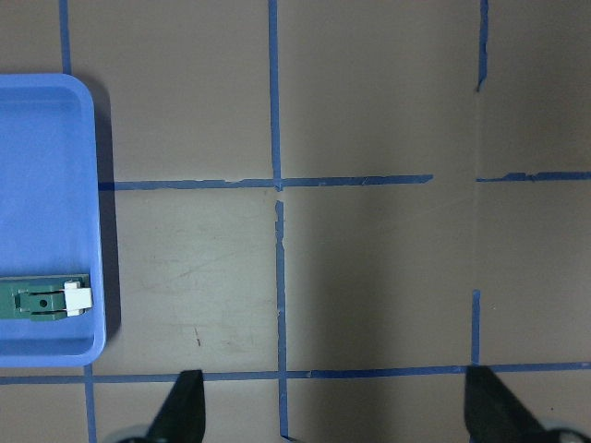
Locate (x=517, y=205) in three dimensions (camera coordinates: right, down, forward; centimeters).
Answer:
(26.3, -1.9, 51.6)

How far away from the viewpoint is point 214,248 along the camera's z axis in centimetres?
51.5

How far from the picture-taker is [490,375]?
5.41 inches

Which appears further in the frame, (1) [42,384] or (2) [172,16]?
(1) [42,384]

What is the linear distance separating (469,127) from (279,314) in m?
0.32

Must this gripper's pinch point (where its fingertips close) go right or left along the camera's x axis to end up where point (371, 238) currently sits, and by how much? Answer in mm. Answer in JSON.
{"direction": "right", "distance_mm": 75}

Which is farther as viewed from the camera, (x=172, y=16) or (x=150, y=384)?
(x=150, y=384)

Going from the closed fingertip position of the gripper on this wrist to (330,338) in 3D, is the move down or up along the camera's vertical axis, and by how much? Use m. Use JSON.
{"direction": "down", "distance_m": 0.087}

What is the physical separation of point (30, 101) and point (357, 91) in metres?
0.38

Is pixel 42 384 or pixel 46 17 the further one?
pixel 42 384

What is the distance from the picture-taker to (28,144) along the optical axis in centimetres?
49.7

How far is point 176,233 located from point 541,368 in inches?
19.06

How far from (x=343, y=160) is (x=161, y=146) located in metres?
0.22

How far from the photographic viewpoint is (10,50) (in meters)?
0.49

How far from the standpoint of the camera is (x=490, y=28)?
49.5 cm

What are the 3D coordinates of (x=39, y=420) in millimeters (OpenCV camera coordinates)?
(-327, 251, 533)

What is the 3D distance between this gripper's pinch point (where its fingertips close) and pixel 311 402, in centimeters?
41.3

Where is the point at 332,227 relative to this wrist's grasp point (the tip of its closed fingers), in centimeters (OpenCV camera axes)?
(2.8, -5.0, 35.5)

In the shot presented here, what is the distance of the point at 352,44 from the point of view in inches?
19.47

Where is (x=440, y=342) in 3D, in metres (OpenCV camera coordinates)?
(0.176, 0.152, 0.531)

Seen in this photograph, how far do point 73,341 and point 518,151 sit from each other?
0.58 metres

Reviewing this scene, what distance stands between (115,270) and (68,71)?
238mm

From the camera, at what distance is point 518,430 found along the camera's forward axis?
111 mm

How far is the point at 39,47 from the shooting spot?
0.49 meters

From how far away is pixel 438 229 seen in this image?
51.7cm
